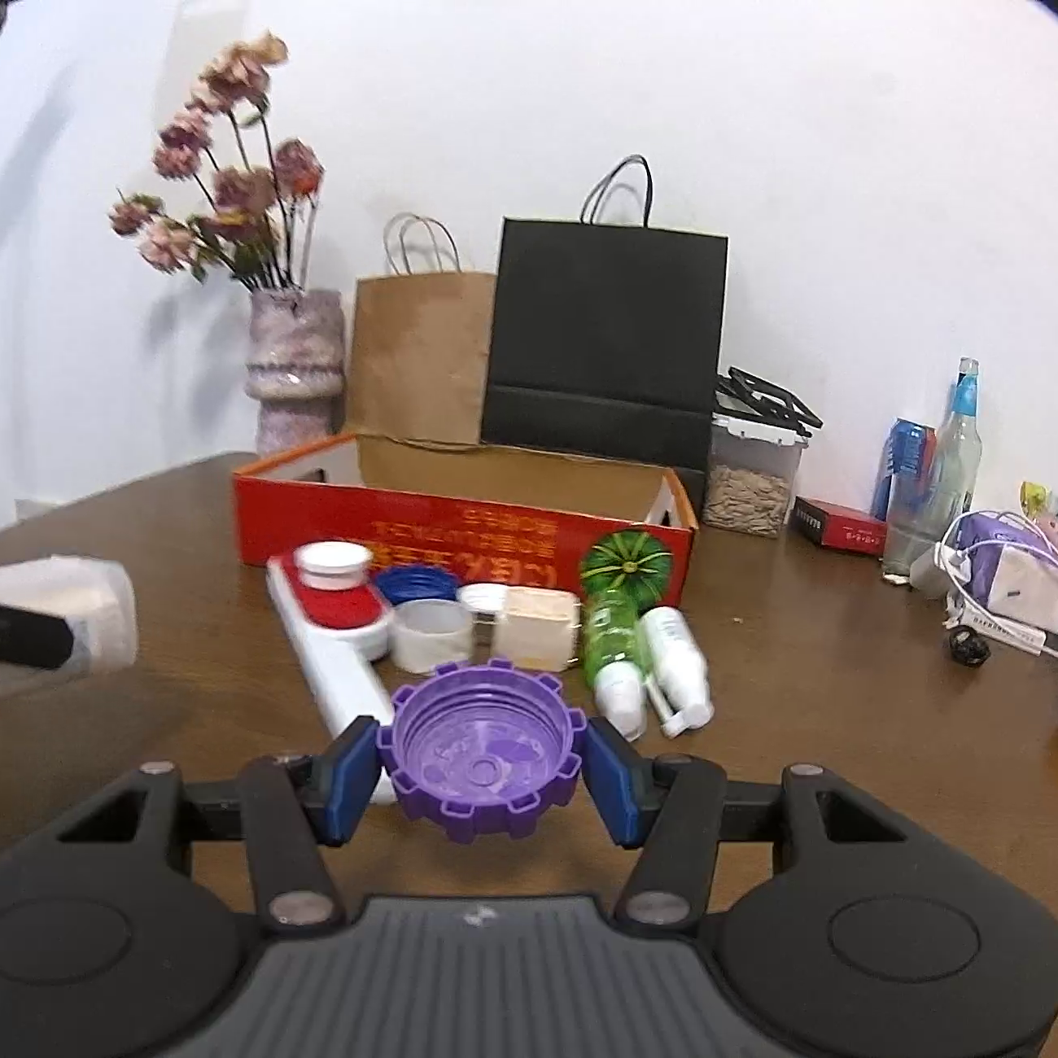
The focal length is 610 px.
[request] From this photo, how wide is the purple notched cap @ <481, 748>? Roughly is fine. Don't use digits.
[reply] Four centimetres
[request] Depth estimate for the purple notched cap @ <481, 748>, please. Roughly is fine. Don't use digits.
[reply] Fourteen centimetres
